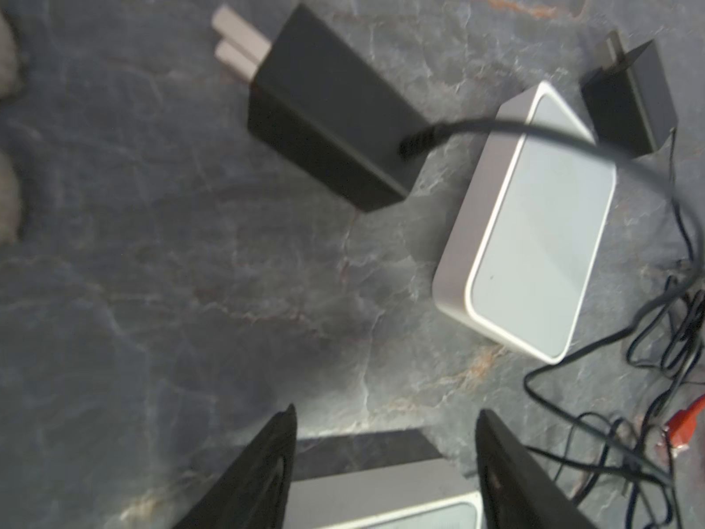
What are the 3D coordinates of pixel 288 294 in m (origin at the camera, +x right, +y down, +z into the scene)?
(-0.022, 0.010, 0.110)

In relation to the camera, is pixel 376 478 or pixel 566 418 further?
pixel 566 418

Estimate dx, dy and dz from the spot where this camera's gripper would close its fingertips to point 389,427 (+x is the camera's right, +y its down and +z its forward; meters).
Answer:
(0.008, 0.015, 0.031)

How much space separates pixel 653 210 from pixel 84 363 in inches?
12.55

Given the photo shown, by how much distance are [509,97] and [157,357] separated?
180 mm

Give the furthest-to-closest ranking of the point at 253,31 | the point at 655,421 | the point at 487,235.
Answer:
the point at 655,421 > the point at 487,235 > the point at 253,31

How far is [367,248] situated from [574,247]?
99 mm

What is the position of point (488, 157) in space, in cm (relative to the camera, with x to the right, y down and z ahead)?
(6.3, -4.6, 13.0)

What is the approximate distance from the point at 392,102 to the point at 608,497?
0.872ft

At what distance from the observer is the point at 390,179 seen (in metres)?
0.09

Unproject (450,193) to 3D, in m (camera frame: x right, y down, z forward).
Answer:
(0.046, -0.030, 0.132)

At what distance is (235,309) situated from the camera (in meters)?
0.10

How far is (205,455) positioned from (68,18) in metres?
0.12

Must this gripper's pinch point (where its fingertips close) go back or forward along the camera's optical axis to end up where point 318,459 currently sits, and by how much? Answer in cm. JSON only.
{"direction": "forward", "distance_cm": 2.1}

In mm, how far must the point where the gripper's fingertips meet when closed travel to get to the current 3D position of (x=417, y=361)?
42

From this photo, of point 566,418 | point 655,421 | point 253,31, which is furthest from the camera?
point 655,421

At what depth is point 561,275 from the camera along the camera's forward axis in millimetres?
128

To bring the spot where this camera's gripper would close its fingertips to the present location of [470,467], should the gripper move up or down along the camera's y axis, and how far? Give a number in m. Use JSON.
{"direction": "down", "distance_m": 0.043}

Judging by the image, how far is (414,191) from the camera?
126mm

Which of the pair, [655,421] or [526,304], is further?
[655,421]

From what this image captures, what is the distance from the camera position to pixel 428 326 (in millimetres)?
130

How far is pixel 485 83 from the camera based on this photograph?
13.8cm

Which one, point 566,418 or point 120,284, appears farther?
point 566,418

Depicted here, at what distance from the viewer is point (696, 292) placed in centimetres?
21.4

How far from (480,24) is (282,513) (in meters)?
0.20

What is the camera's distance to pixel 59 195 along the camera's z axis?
0.09 meters

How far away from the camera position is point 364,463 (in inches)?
4.79
